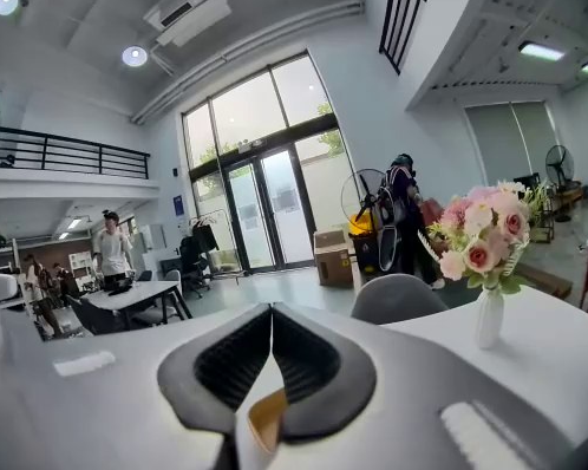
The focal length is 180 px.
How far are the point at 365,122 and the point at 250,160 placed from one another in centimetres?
228.7

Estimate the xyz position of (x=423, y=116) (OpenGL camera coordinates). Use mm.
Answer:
(2270, 1918, -2341)

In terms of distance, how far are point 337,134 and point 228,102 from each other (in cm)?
262.0

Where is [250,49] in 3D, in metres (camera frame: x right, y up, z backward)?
(-0.772, 3.821, -2.465)

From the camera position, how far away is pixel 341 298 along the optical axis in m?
2.143

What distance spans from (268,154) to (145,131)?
384.6 cm

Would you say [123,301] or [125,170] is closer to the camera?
[123,301]

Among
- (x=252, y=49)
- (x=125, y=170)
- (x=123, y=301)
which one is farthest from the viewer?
(x=125, y=170)

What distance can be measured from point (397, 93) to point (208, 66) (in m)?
3.849

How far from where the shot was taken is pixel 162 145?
3.447m

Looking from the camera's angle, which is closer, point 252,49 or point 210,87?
point 252,49

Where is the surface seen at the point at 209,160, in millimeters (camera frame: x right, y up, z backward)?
(-1922, 1711, -3571)

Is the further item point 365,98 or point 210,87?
point 210,87

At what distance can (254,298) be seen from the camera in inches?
103.10

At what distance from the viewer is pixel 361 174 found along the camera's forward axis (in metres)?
2.136

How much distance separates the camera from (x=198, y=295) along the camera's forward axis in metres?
2.922

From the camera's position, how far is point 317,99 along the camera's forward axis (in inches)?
115.29

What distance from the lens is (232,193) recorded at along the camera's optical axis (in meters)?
3.594

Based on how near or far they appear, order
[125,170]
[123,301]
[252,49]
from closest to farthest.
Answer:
[123,301]
[252,49]
[125,170]

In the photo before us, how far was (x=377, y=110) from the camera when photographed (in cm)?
251.1

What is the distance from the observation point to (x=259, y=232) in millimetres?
3608

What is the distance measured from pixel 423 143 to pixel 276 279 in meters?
3.460

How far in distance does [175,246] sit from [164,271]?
25.67 inches
